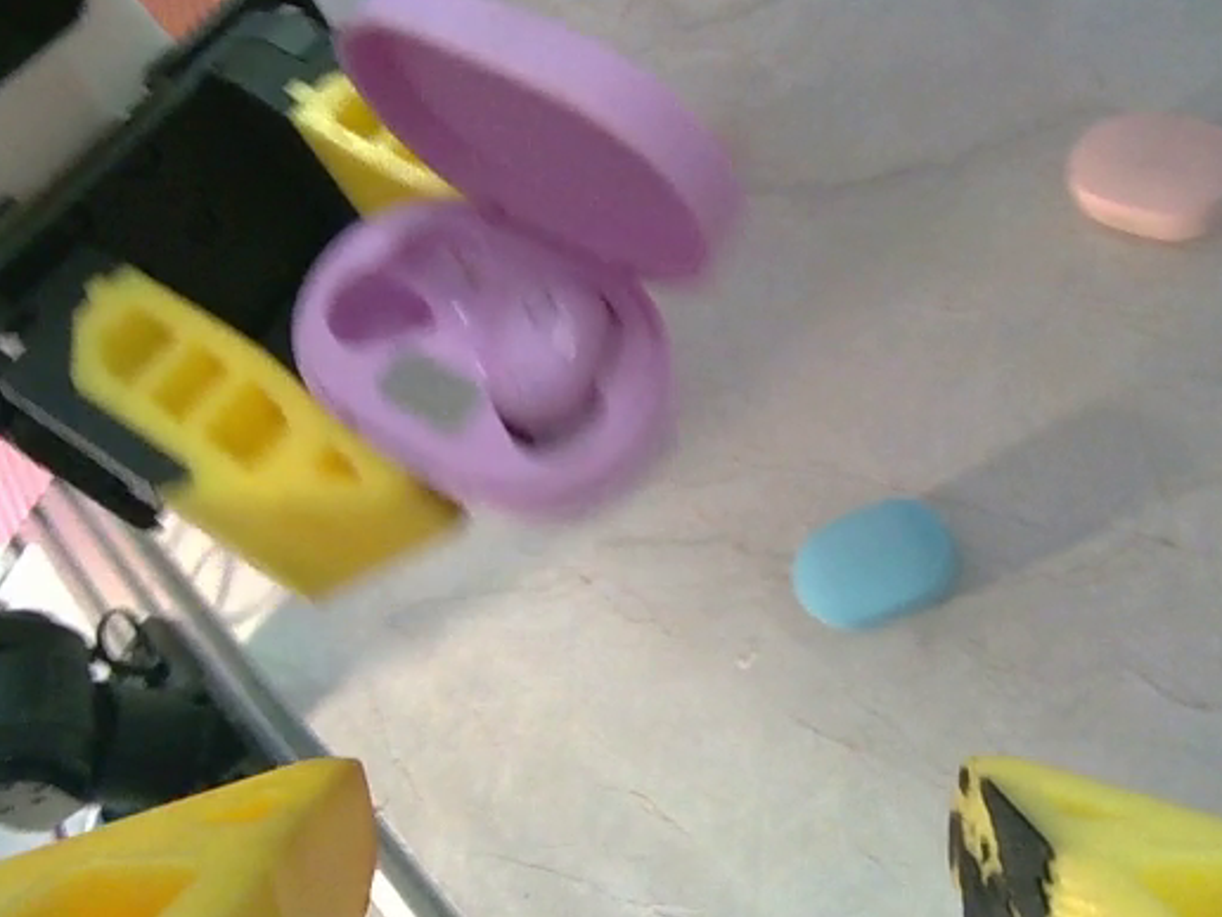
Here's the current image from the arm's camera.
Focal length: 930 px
Horizontally in the image, the closed pale pink oval case near column 1159, row 174 is, relative to the closed pale blue oval case near column 870, row 565, to the right.
The way the closed pale pink oval case near column 1159, row 174 must go, vertically in the frame, to land at the closed pale blue oval case near column 870, row 565 is down.
